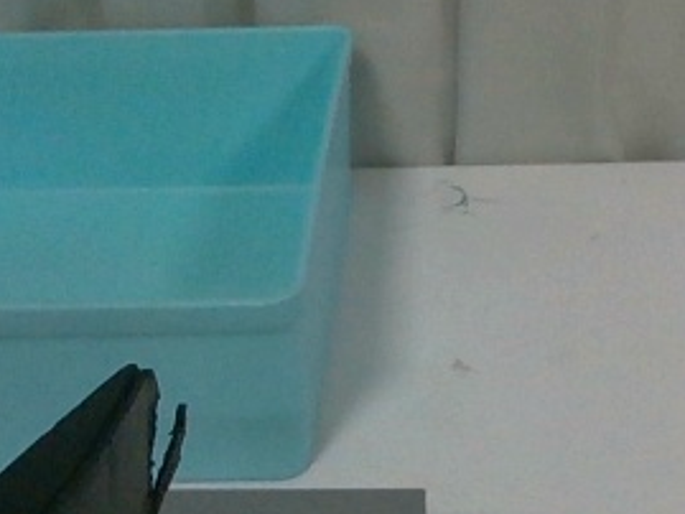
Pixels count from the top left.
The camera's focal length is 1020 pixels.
The surface at <655, 153> and the surface at <403, 428> are 265 millimetres apart.
Looking at the surface at <189, 215> and the surface at <357, 342>, the camera sits closer to the surface at <357, 342>.
The distance between the lens and the surface at <497, 286> is 520 millimetres.
Between the surface at <255, 494> and the surface at <365, 408>, the one that lies farther from the camera is the surface at <365, 408>.
In camera coordinates, the surface at <655, 153> has a depth of 606 millimetres.
The estimated depth of the surface at <403, 428> from the camera is 451 millimetres.
